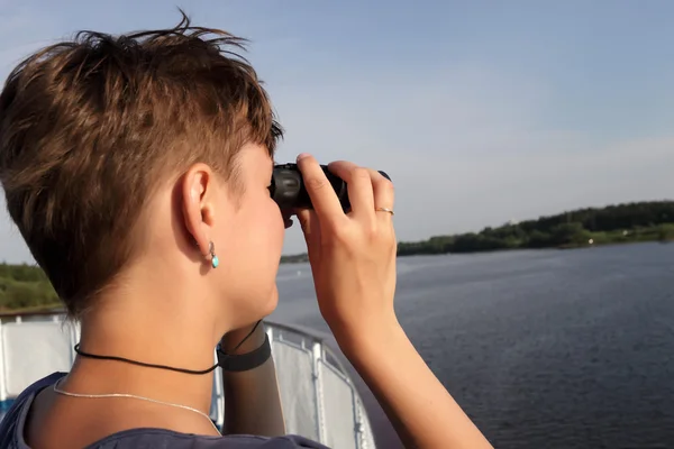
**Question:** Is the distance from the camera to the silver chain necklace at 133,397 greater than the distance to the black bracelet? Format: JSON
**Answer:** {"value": false}

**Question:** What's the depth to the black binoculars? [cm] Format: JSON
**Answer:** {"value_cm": 89.5}

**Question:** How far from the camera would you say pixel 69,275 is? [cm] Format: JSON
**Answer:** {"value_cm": 81.1}

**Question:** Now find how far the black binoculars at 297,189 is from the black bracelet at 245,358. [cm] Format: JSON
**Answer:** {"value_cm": 22.4}

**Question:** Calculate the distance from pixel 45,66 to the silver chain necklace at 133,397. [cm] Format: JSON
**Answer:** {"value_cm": 27.7}

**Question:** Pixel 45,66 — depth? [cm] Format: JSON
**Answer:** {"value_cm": 80.9}

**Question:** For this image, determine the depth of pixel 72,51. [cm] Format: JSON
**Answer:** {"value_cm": 82.1}

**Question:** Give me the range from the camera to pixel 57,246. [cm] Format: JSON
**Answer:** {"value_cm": 80.7}

